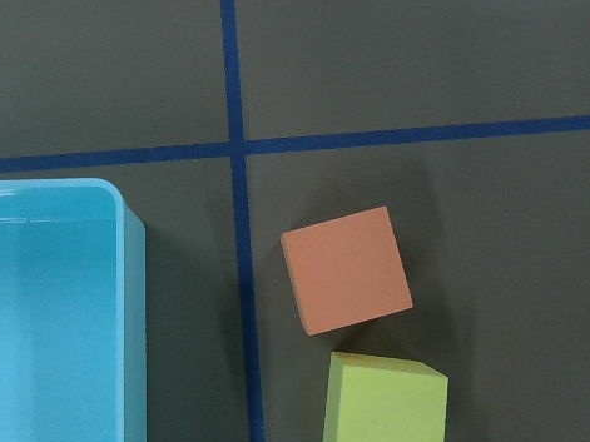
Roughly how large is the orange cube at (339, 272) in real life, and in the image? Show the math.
Real size ~ 6.5 cm
Endpoints: (292, 285), (399, 256)
Size in pixels = sqrt((399 - 292)**2 + (285 - 256)**2) = 111 px
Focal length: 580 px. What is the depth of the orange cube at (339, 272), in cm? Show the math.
Depth = focal length * real size / size in pixels = 580 * 6.5 / 111 = 34.0 cm
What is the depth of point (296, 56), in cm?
40.7
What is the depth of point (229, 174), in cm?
40.2
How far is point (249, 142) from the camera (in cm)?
40.4
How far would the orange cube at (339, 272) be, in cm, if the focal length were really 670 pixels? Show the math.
Depth = focal length * real size / size in pixels = 670 * 6.5 / 111 = 39.2 cm
